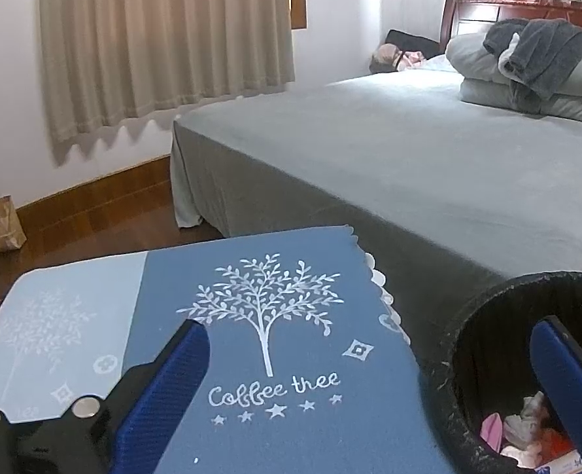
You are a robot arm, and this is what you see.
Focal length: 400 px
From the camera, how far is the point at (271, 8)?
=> Somewhere near 2159 millimeters.
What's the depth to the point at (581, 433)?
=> About 67 millimeters.
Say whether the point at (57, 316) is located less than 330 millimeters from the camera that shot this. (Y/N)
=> N.
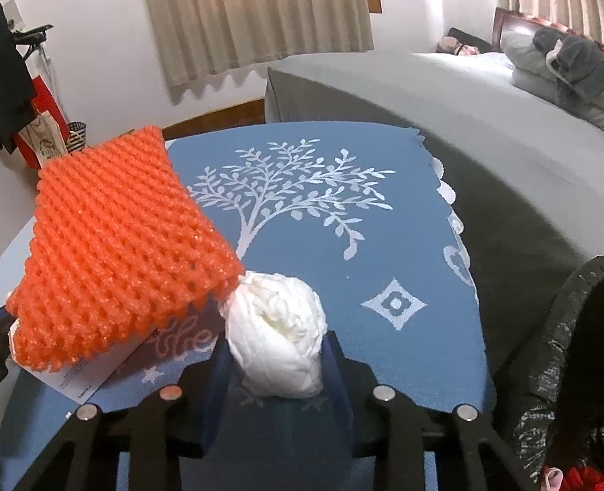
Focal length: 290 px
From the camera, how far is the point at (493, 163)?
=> Somewhere near 380 millimeters.
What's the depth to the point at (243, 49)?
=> About 1567 millimeters.
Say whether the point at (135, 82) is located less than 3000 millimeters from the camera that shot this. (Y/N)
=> Y.
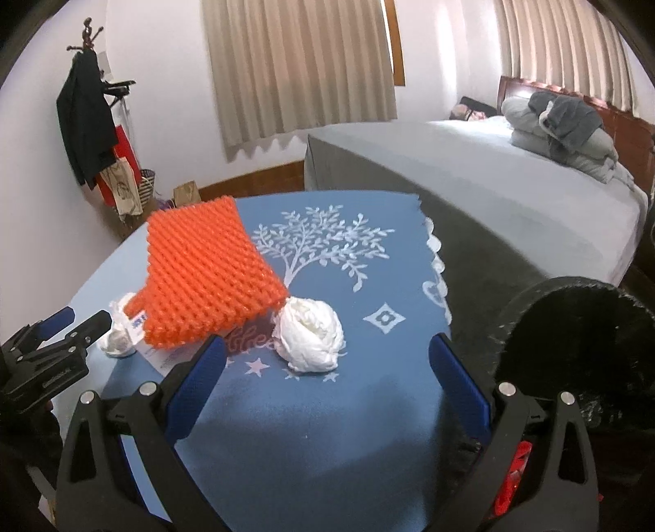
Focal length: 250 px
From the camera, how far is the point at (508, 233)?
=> Somewhere near 386 millimeters.
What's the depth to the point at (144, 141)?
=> About 1435 millimeters.
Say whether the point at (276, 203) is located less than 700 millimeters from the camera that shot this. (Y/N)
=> Y.
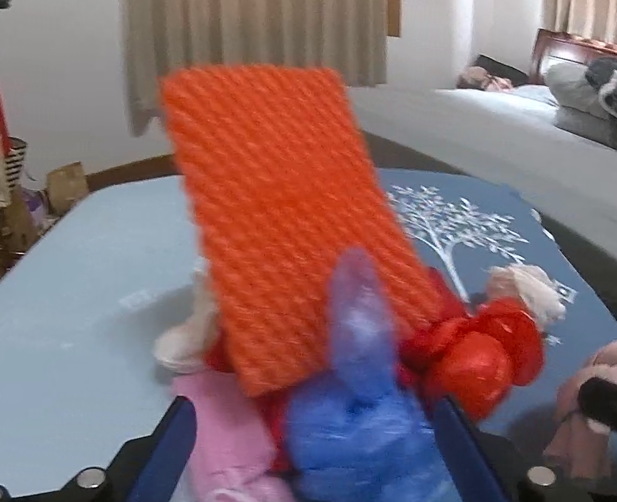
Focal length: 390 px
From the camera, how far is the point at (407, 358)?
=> Somewhere near 163 millimeters.
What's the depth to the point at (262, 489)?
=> About 133 millimeters.
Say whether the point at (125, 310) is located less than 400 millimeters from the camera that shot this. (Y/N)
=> Y.
